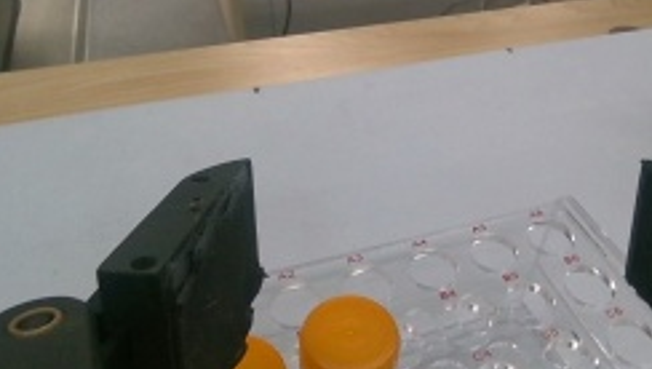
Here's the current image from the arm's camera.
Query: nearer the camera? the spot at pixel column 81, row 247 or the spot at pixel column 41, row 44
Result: spot at pixel column 81, row 247
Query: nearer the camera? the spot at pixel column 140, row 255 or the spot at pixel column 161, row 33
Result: spot at pixel column 140, row 255
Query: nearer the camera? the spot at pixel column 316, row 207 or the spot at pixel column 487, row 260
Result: spot at pixel column 487, row 260
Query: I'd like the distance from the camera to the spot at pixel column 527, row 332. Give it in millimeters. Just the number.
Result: 178
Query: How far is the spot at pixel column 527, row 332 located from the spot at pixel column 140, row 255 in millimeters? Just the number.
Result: 143
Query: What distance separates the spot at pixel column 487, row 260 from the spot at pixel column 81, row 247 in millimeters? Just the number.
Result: 204
